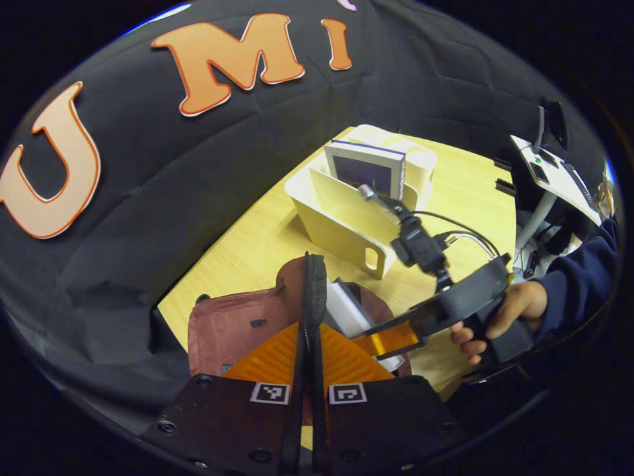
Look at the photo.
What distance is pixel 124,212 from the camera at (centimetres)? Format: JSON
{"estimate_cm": 30.1}

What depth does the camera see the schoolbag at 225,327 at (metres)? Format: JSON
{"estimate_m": 0.356}

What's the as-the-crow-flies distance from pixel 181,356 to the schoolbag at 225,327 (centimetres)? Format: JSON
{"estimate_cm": 28.5}

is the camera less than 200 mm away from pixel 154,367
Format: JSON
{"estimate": false}

